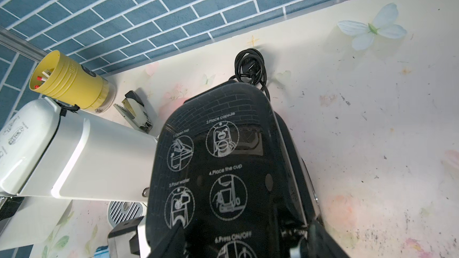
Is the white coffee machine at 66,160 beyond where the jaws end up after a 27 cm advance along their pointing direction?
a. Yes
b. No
b.
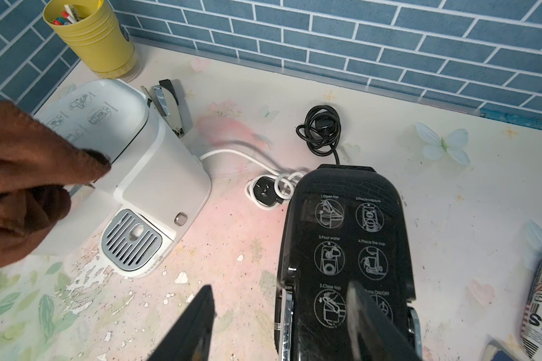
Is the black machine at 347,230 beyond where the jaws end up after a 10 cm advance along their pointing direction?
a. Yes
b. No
b.
